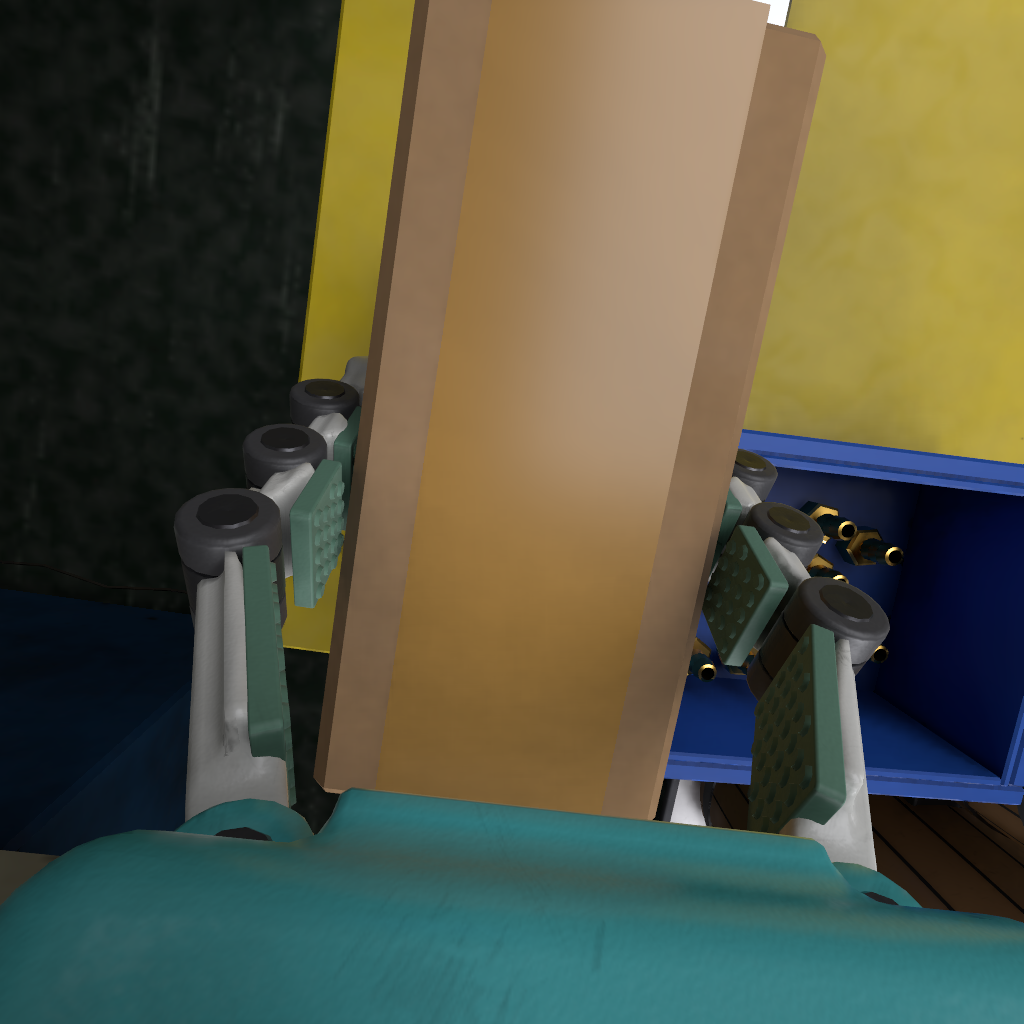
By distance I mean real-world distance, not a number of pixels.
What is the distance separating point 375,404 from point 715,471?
66 mm

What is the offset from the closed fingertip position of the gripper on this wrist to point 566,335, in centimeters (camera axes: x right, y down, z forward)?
(0.5, -1.6, -4.3)

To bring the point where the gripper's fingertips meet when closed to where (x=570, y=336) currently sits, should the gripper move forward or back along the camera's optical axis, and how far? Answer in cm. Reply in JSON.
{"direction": "back", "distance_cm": 4.3}

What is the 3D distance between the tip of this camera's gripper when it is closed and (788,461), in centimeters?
13.2

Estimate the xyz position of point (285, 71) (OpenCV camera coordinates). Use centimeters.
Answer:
(-40.4, -78.5, 102.1)

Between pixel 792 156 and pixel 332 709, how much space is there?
136mm

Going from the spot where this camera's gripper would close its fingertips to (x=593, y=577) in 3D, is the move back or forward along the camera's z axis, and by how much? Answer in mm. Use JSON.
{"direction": "back", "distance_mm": 35}

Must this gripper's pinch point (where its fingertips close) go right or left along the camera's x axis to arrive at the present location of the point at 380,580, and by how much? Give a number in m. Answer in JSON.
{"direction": "left", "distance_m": 0.031}

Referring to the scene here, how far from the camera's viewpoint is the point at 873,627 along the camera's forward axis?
9.3 cm

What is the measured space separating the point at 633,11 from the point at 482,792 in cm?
14.8

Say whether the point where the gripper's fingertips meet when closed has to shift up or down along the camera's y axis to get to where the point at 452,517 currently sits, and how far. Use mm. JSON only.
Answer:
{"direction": "down", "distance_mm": 18}

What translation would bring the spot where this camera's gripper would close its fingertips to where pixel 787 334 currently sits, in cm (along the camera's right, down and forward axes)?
(14.4, -7.9, 16.2)

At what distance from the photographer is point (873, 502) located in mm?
324

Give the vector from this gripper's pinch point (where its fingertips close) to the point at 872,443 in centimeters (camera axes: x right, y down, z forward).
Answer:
(19.8, -2.2, 17.4)

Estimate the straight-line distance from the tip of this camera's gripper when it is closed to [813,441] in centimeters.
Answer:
14.0

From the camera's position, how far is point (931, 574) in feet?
1.013

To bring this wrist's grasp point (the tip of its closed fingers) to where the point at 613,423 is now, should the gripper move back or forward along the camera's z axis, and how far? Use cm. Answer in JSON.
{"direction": "back", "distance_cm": 4.0}

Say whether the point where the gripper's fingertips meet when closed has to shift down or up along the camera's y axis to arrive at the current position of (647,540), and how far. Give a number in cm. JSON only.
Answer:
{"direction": "down", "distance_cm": 2.2}

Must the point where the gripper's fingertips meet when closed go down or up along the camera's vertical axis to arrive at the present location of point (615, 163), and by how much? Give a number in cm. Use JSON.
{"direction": "up", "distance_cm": 4.5}

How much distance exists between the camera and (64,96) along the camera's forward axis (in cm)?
100.6
